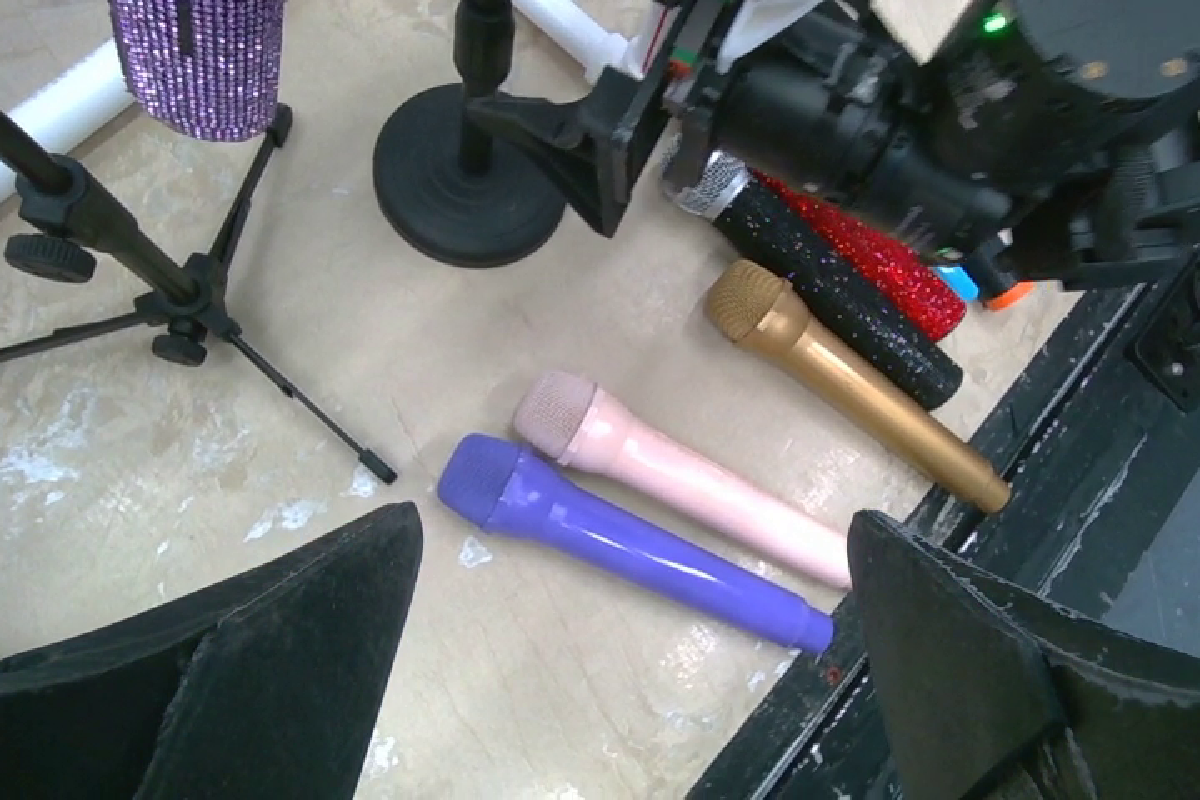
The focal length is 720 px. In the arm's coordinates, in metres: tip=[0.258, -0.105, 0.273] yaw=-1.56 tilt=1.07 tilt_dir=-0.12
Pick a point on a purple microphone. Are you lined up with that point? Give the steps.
Purple microphone: pixel (500, 487)
Going straight down, the gripper lands at: (539, 545)
Error right in the picture ≈ -0.022 m
Error up in the picture ≈ 0.027 m
Picture right, in the arm's axes = (cos(yaw), sin(yaw)) = (cos(-1.56), sin(-1.56)) = (0.011, -1.000)
Picture up, in the arm's axes = (-sin(yaw), cos(yaw)) = (1.000, 0.011)
Move = error right * picture right + error up * picture up = -0.022 * (0.011, -1.000) + 0.027 * (1.000, 0.011) = (0.027, 0.022) m
Goal = tip + move = (0.258, -0.105) + (0.027, 0.022) = (0.285, -0.083) m
Length of the move = sqrt(0.027^2 + 0.022^2) = 0.035 m
Lined up (within 0.02 m)? 0.035 >= 0.02, so no
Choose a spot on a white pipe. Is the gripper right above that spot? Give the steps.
White pipe: pixel (84, 99)
Going straight down, the gripper lands at: (539, 545)
Error right in the picture ≈ -0.233 m
Error up in the picture ≈ 0.212 m
Picture right, in the arm's axes = (cos(yaw), sin(yaw)) = (cos(-1.56), sin(-1.56)) = (0.011, -1.000)
Picture up, in the arm's axes = (-sin(yaw), cos(yaw)) = (1.000, 0.011)
Move = error right * picture right + error up * picture up = -0.233 * (0.011, -1.000) + 0.212 * (1.000, 0.011) = (0.209, 0.235) m
Goal = tip + move = (0.258, -0.105) + (0.209, 0.235) = (0.467, 0.130) m
Length of the move = sqrt(0.209^2 + 0.235^2) = 0.314 m
Lined up (within 0.02 m)? 0.314 >= 0.02, so no
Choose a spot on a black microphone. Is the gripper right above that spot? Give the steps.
Black microphone: pixel (770, 234)
Going straight down, the gripper lands at: (539, 545)
Error right in the picture ≈ 0.128 m
Error up in the picture ≈ 0.186 m
Picture right, in the arm's axes = (cos(yaw), sin(yaw)) = (cos(-1.56), sin(-1.56)) = (0.011, -1.000)
Picture up, in the arm's axes = (-sin(yaw), cos(yaw)) = (1.000, 0.011)
Move = error right * picture right + error up * picture up = 0.128 * (0.011, -1.000) + 0.186 * (1.000, 0.011) = (0.187, -0.126) m
Goal = tip + move = (0.258, -0.105) + (0.187, -0.126) = (0.445, -0.231) m
Length of the move = sqrt(0.187^2 + (-0.126)^2) = 0.225 m
Lined up (within 0.02 m)? 0.225 >= 0.02, so no
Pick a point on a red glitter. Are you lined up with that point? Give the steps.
Red glitter: pixel (907, 282)
Going straight down, the gripper lands at: (539, 545)
Error right in the picture ≈ 0.225 m
Error up in the picture ≈ 0.168 m
Picture right, in the arm's axes = (cos(yaw), sin(yaw)) = (cos(-1.56), sin(-1.56)) = (0.011, -1.000)
Picture up, in the arm's axes = (-sin(yaw), cos(yaw)) = (1.000, 0.011)
Move = error right * picture right + error up * picture up = 0.225 * (0.011, -1.000) + 0.168 * (1.000, 0.011) = (0.170, -0.223) m
Goal = tip + move = (0.258, -0.105) + (0.170, -0.223) = (0.428, -0.328) m
Length of the move = sqrt(0.170^2 + (-0.223)^2) = 0.280 m
Lined up (within 0.02 m)? 0.280 >= 0.02, so no
